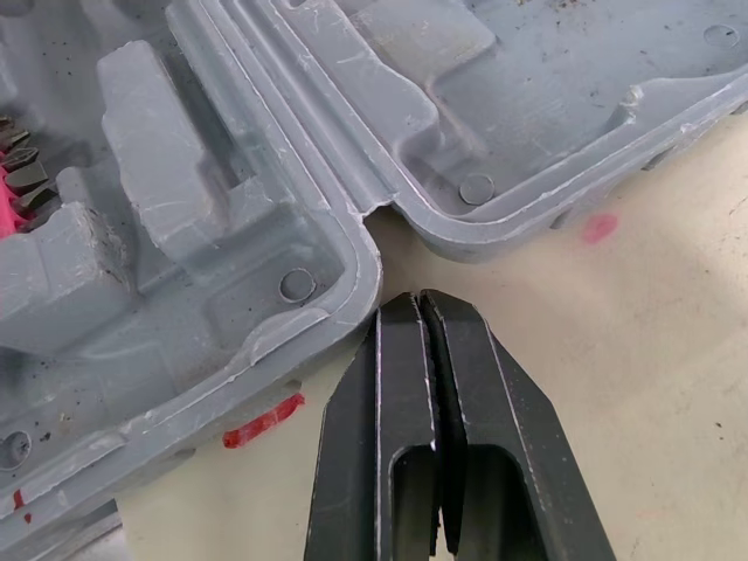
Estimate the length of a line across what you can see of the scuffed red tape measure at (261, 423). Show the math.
Actual span ≈ 2.0 cm
Edges: (223, 445), (304, 400)
Span in the image = √((304 − 223)² + (445 − 400)²) = 93 px
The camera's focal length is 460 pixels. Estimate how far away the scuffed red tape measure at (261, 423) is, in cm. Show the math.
Depth = focal length × actual span / span in the image = 460 × 2.0 / 93 = 9.9 cm
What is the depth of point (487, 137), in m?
0.106
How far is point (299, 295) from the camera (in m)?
0.103
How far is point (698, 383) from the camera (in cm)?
9.3
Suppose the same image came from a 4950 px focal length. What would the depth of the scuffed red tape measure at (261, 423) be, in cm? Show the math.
Depth = focal length × actual span / span in the image = 4950 × 2.0 / 93 = 106.5 cm
